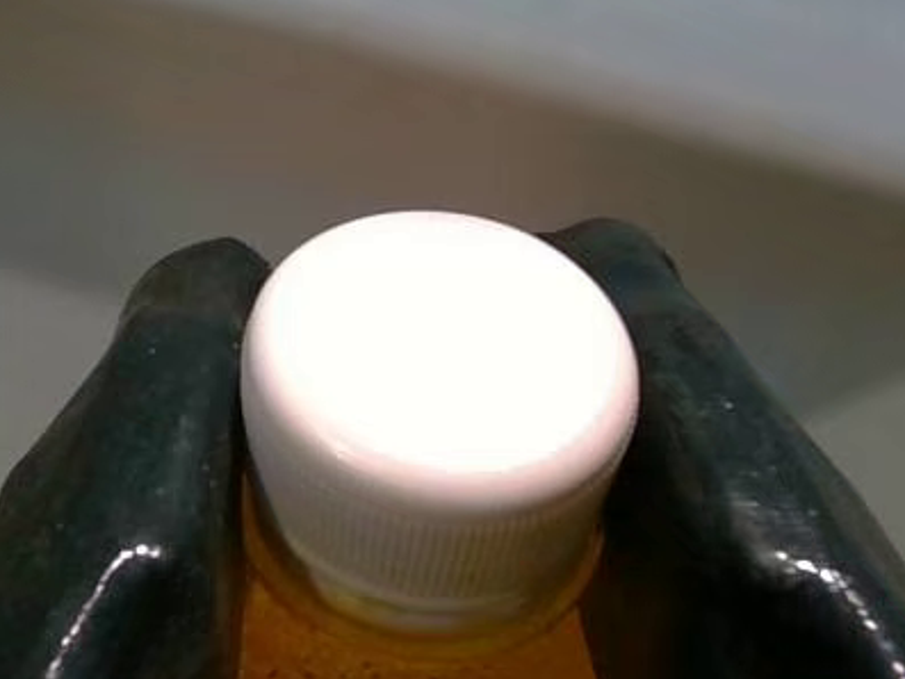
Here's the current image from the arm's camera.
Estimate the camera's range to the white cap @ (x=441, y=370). Close to 6.4 centimeters.
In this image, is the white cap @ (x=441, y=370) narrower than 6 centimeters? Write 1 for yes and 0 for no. 1
